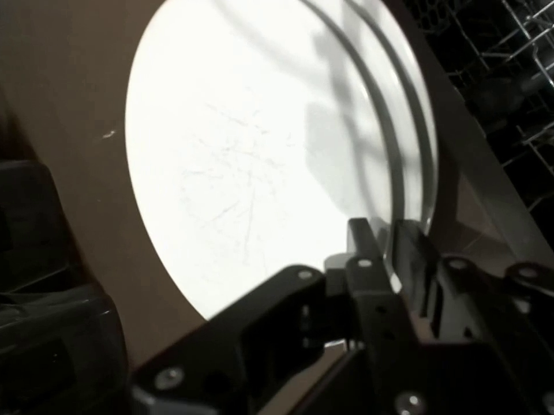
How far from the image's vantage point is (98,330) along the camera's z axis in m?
0.512

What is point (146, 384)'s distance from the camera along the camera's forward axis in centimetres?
8.3

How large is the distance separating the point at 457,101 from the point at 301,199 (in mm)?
90

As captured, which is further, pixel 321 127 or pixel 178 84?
pixel 178 84

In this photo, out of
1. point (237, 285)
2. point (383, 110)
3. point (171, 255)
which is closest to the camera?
point (383, 110)

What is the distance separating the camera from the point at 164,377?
8.5cm

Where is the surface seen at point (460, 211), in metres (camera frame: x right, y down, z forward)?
(0.081, 0.002, 0.180)

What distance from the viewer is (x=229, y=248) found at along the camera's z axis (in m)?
0.239

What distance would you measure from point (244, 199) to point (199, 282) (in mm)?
65

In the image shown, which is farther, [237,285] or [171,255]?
[171,255]

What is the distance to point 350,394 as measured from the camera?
0.264 ft

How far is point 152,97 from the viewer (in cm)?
23.7

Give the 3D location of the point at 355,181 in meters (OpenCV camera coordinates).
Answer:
(0.033, -0.011, 0.175)

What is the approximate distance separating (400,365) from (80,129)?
1.475 ft

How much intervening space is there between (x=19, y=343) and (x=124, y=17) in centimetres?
35.3

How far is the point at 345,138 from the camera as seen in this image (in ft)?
0.568

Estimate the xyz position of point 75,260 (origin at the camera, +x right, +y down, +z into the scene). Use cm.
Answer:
(-25.8, 6.9, 56.8)

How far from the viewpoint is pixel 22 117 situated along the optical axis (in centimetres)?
56.1

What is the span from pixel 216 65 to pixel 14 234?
45.3 cm

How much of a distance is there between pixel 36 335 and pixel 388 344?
49.2cm

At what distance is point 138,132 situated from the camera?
25.2 centimetres

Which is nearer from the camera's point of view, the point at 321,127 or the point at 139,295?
the point at 321,127

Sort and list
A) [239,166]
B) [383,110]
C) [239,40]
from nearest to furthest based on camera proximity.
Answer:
1. [383,110]
2. [239,40]
3. [239,166]
